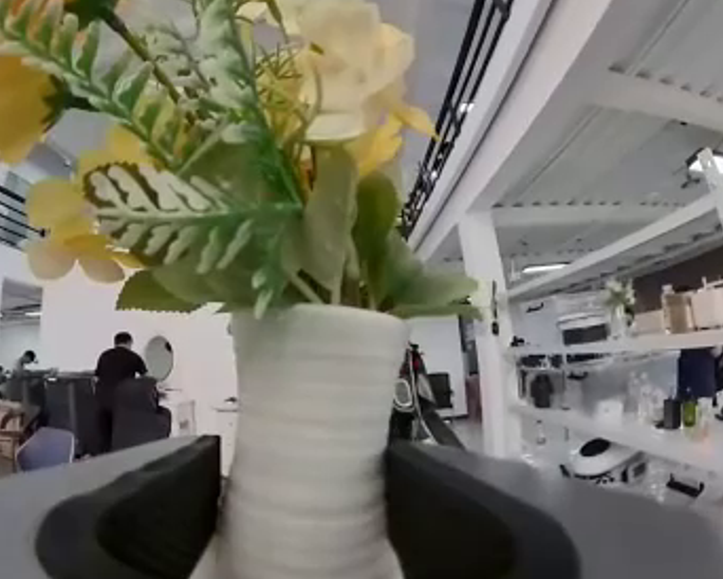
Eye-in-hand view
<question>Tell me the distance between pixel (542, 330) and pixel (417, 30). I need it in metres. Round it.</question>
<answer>about 4.07 metres</answer>
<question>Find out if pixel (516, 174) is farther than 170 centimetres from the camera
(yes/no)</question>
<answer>yes</answer>
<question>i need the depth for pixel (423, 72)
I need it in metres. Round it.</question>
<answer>about 4.51 metres</answer>
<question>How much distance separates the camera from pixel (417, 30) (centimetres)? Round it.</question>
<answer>about 363 centimetres</answer>
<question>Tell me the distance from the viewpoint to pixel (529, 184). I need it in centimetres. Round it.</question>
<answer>about 296 centimetres</answer>
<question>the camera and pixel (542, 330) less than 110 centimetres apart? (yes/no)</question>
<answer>no</answer>
